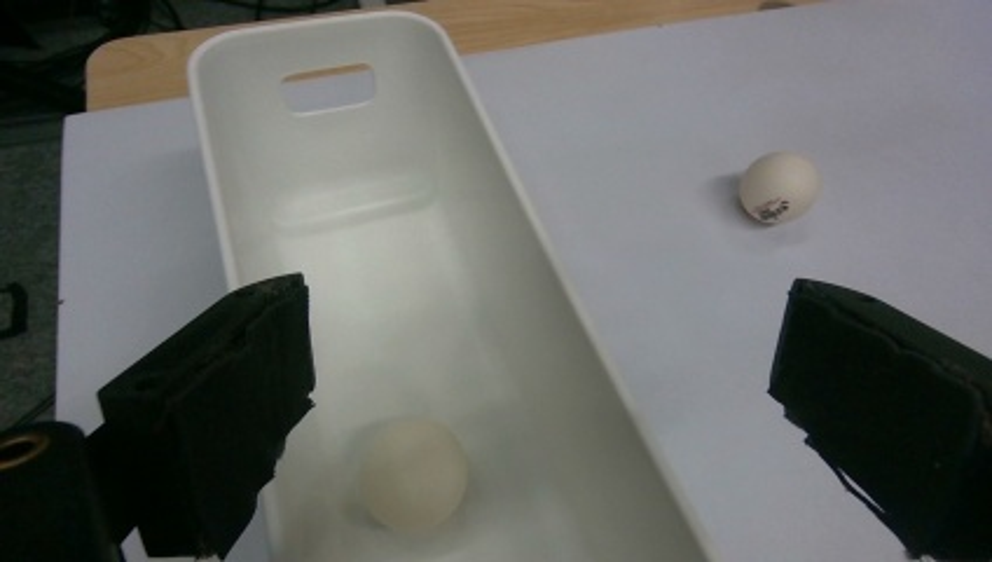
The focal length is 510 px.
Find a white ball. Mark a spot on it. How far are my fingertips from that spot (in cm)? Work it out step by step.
Where the fingertips would meet: pixel (539, 315), depth ~ 11.4 cm
White ball: pixel (780, 181), depth ~ 27.3 cm
Forward = object depth - fingertip depth = 27.3 - 11.4 = 15.9 cm
Right of the fingertips ~ 14.4 cm
Down from the fingertips ~ -6.2 cm
Total distance = sqrt(forward**2 + right**2 + down**2) = sqrt(15.9**2 + 14.4**2 + (-6.2)**2) = 22.3 cm
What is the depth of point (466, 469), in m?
0.20
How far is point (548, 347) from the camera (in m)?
0.18
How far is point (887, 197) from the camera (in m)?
0.32
